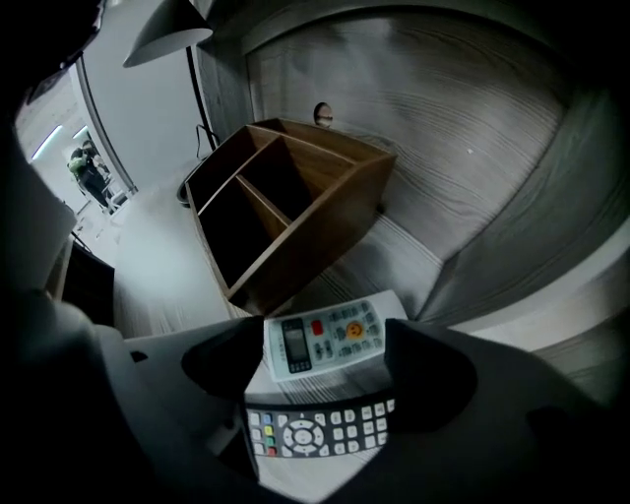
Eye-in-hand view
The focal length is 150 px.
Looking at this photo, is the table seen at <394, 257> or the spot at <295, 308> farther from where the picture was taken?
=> The table seen at <394, 257>
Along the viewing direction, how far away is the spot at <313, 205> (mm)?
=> 79 mm
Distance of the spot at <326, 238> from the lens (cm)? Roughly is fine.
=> 11 cm
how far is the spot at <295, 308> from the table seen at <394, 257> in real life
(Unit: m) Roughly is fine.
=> 0.14 m
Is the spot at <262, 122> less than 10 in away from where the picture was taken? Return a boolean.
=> True
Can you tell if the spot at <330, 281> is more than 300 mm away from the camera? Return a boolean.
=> False
